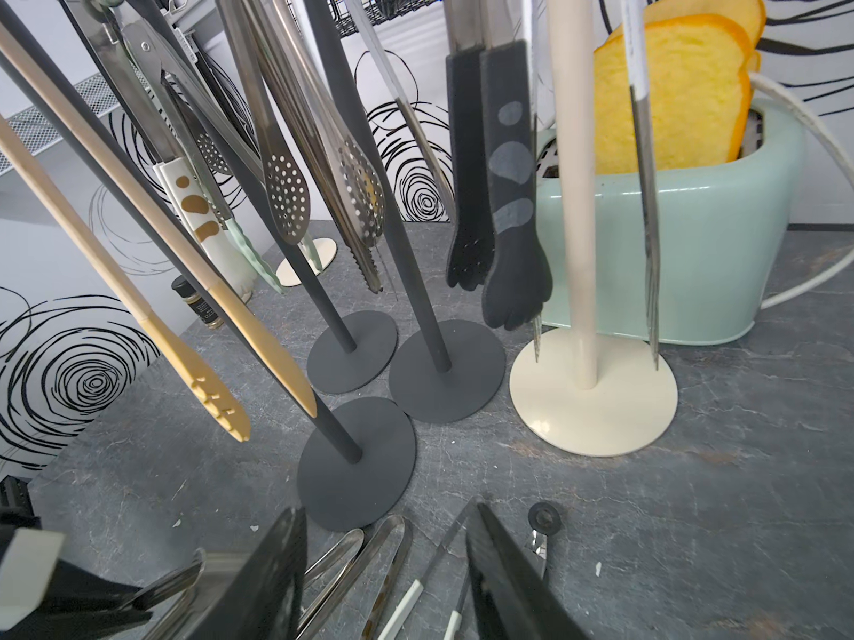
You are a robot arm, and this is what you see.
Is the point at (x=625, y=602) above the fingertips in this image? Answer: no
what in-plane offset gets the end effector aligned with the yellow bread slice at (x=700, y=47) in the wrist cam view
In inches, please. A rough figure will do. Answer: 8 inches right, 5 inches up
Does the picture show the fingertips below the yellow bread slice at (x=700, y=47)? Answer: yes
